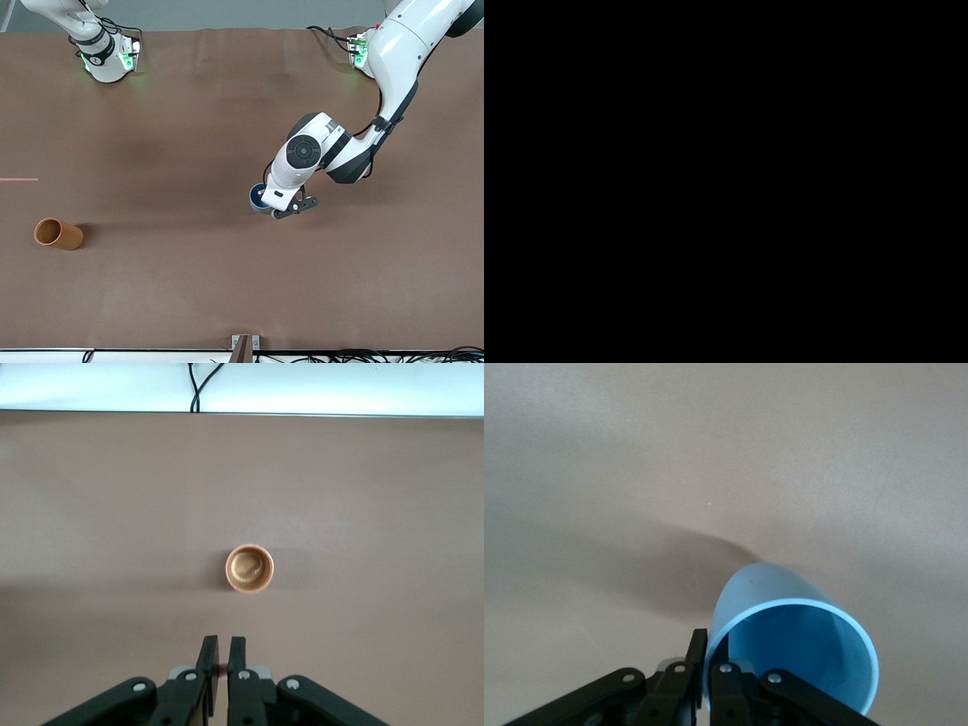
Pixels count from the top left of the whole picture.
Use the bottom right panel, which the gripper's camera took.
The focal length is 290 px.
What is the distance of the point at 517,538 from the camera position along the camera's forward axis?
22.4 centimetres

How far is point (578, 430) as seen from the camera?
0.208 metres

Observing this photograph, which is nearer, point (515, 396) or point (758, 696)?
point (758, 696)

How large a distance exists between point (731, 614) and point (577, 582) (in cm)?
16.2

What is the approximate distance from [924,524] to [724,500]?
0.540 feet

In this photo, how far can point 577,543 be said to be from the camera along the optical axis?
22.7 cm

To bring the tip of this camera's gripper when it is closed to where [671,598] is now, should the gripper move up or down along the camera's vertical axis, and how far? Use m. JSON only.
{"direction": "up", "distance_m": 0.021}

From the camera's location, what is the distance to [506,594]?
0.234m

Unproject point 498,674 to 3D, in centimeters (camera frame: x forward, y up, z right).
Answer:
(25.0, -10.9, -19.8)

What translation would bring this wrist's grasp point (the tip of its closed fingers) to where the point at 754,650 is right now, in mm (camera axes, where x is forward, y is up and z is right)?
(36, -8, 28)

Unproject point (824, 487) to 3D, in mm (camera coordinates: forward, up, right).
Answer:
(226, 47, 75)

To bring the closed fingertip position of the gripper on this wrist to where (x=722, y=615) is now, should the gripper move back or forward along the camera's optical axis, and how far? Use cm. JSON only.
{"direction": "back", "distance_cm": 2.6}

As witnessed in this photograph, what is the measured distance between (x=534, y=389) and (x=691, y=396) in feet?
0.353

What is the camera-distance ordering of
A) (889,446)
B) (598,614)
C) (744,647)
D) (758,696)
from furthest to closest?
(598,614)
(889,446)
(744,647)
(758,696)

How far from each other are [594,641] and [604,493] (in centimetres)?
12.6

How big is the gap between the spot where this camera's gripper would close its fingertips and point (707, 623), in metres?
0.085

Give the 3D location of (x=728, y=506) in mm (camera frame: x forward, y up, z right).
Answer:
(226, 32, 0)

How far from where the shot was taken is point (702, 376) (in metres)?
0.203

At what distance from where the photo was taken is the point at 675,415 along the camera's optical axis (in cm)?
20.9

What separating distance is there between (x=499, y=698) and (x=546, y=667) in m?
0.053

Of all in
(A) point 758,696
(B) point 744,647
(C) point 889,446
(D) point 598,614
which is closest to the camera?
(A) point 758,696

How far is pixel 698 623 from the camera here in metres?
0.248

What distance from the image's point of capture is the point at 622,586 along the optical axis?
0.778 feet

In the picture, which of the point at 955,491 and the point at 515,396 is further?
the point at 955,491

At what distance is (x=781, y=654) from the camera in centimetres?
19.2

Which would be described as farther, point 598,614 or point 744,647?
point 598,614

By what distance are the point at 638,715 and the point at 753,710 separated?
0.042 metres
